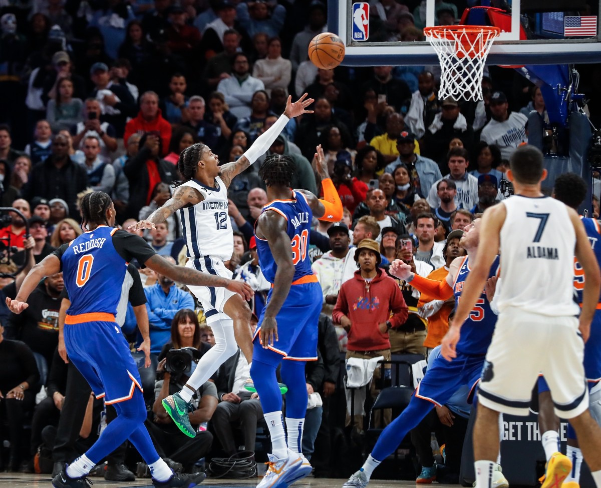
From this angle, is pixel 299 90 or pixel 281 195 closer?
pixel 281 195

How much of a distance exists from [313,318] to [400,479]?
210 inches

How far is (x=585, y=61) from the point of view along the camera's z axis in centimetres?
1784

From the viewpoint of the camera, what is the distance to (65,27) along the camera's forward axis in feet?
121

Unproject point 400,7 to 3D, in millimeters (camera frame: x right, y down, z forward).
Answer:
(1629, -3853, 29781)

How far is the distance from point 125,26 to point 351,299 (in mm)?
16292

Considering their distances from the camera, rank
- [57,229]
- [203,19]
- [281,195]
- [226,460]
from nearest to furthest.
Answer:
[281,195], [226,460], [57,229], [203,19]

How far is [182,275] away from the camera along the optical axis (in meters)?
14.7

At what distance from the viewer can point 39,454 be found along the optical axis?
2128 cm

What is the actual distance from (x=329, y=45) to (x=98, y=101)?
47.6 feet

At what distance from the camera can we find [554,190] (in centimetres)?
1425

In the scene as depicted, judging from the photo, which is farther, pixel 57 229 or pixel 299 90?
pixel 299 90

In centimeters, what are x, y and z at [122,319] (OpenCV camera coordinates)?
(-196, 83, 2008)

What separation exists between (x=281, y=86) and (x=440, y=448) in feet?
43.7

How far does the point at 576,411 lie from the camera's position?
12.1 meters

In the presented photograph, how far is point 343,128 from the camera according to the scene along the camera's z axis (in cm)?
3031

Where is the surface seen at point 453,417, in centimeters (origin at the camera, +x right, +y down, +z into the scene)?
(164, 186, 1958)

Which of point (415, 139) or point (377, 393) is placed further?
point (415, 139)

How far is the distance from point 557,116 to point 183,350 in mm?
4846

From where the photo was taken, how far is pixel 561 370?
38.8 ft

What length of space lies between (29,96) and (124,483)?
16331 millimetres

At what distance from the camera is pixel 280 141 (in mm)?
28141

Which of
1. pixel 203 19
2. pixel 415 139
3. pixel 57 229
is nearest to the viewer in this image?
pixel 57 229
